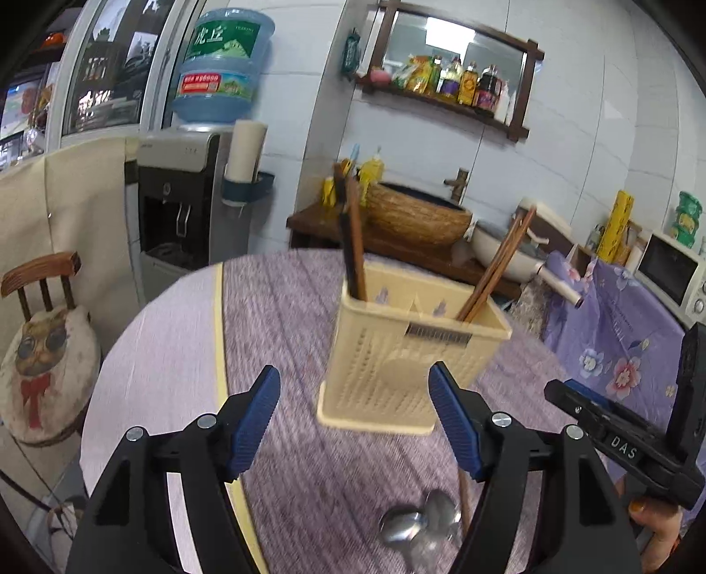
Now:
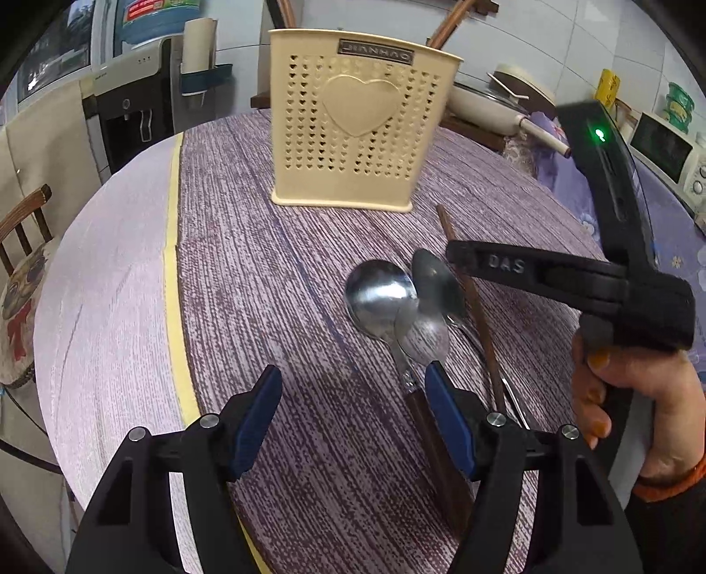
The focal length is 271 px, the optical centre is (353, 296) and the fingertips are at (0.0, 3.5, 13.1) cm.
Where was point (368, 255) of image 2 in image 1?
[395, 486]
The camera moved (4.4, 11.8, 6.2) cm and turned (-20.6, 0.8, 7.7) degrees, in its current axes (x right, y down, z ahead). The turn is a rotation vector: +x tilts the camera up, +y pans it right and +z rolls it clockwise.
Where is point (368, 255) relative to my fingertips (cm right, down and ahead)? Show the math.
Same point in image 1: (395, 486)
Lens distortion: too large to triangulate
Depth ≈ 19.9 cm
Right of the camera = (x − centre x) × depth / focal length = (368 − 353) × 19.9 / 271 = 1.1 cm
Down from the camera = (y − centre y) × depth / focal length = (255 − 296) × 19.9 / 271 = -3.0 cm
Offset = (right, down, depth) − fingertips = (1.1, -3.0, 19.9) − (0.0, 3.5, 13.1) = (1.1, -6.5, 6.8) cm
Is that point where the fingertips would close? no
